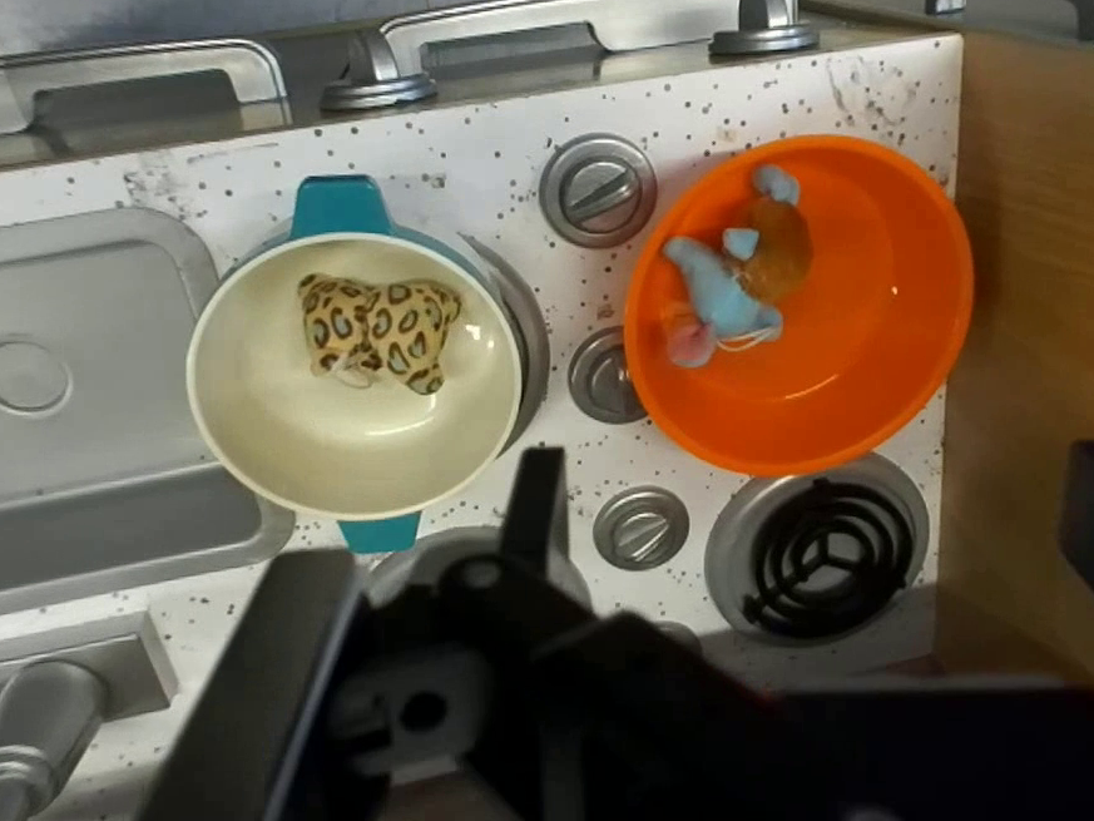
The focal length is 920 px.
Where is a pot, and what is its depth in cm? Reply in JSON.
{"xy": [365, 459], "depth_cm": 42.3}
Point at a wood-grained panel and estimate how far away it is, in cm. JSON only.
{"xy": [1067, 233], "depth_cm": 36.1}
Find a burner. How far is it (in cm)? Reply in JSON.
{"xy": [828, 564], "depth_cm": 51.6}
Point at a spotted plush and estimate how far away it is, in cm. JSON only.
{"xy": [384, 326], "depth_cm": 41.2}
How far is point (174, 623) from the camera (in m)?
0.48
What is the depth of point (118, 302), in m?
0.43
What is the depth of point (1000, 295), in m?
0.41
